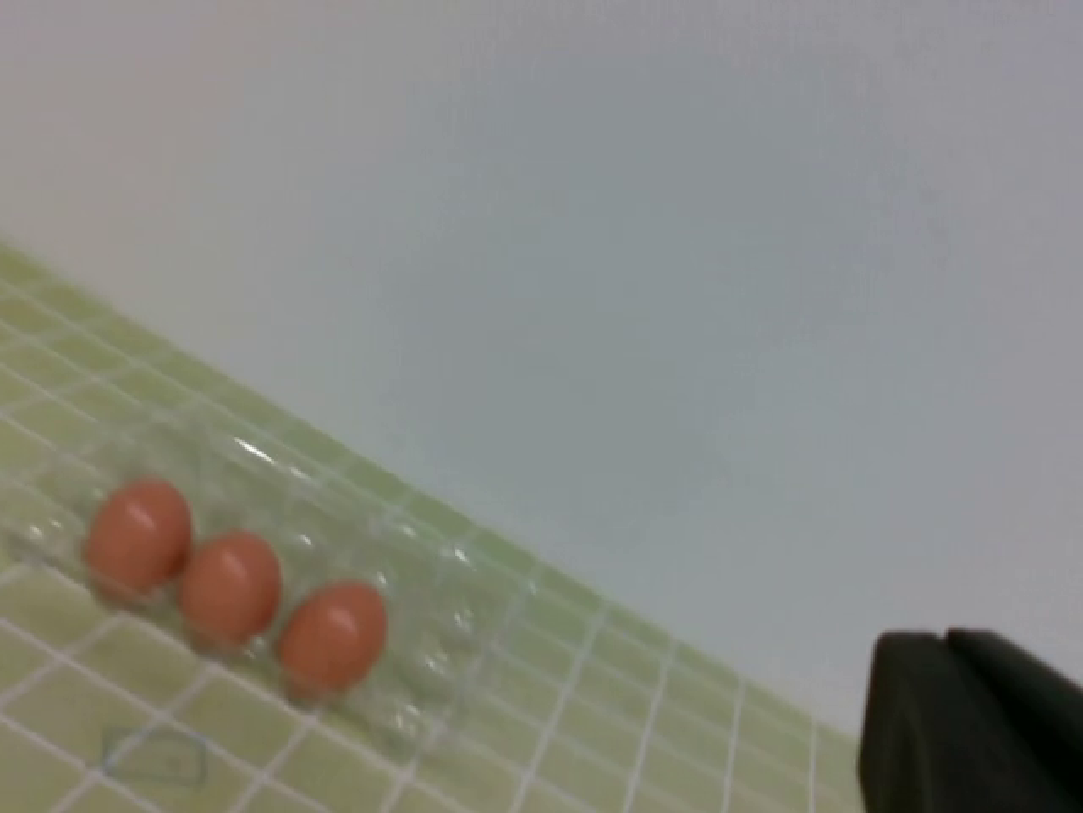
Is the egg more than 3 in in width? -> No.
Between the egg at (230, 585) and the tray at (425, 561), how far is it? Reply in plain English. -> Looks like 6.6 in.
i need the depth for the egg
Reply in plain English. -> Its depth is about 16.5 in.
